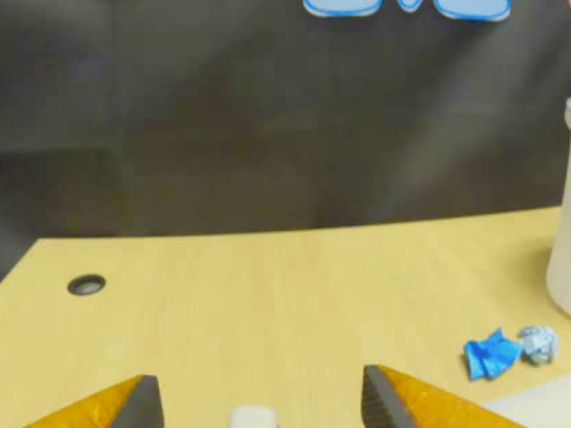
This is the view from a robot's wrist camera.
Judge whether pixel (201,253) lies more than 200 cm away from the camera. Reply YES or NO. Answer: NO
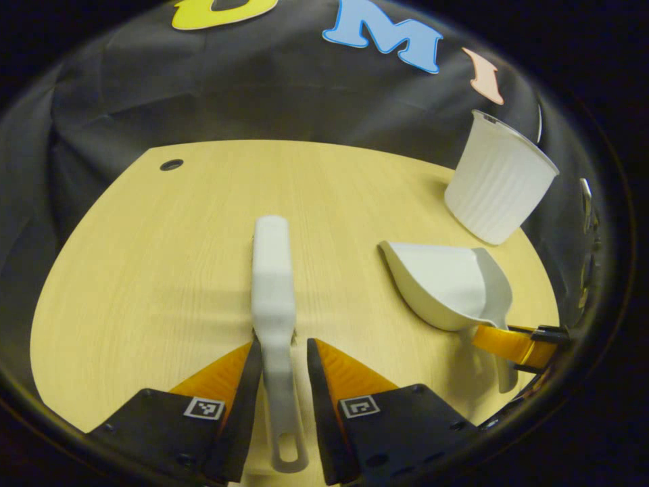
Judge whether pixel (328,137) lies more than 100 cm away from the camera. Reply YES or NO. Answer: NO
